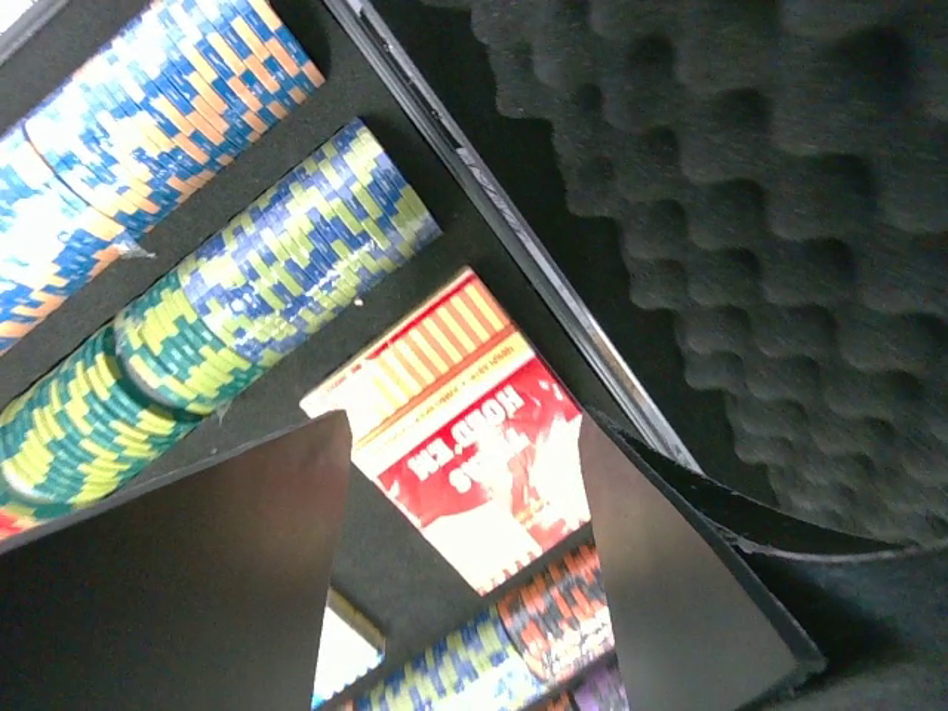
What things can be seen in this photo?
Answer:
Poker chips, a card box, a foam-lined case, gripper fingers
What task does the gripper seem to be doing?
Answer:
Picking up or placing a card box in a case
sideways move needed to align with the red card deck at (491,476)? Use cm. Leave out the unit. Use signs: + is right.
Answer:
0.8
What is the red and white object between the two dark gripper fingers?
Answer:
It is a boxed deck of playing cards with Hold'em printed on it.
